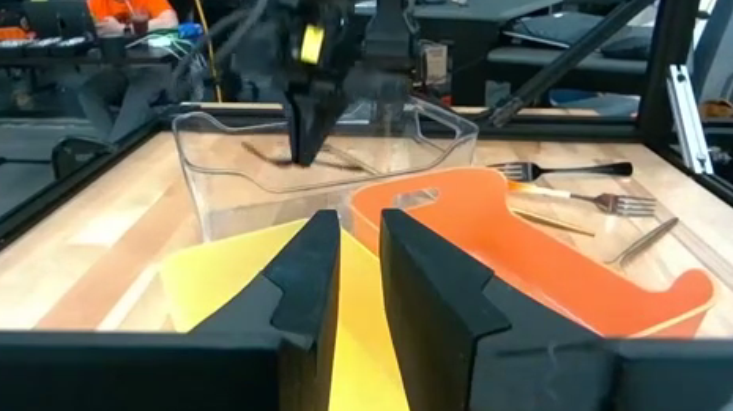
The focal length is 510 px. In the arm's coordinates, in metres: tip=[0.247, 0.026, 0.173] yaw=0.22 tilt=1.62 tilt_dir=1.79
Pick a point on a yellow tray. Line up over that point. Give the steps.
Yellow tray: pixel (207, 271)
Where the gripper would land: below the image
Offset right in the image ≈ -0.082 m
Offset up in the image ≈ 0.214 m
Image right, in the arm's axes = (cos(yaw), sin(yaw)) = (cos(0.22), sin(0.22)) = (0.976, 0.218)
Image up, in the arm's axes = (-sin(yaw), cos(yaw)) = (-0.218, 0.976)
Move = offset right · image right + offset up · image up = -0.082 · (0.976, 0.218) + 0.214 · (-0.218, 0.976) = (-0.127, 0.191) m
New position = tip + move = (0.247, 0.026) + (-0.127, 0.191) = (0.120, 0.217) m
Length of the move = √((-0.127)² + 0.191²) = 0.229 m
Lined up to begin with (within 0.02 m)? 0.229 ≥ 0.02, so no
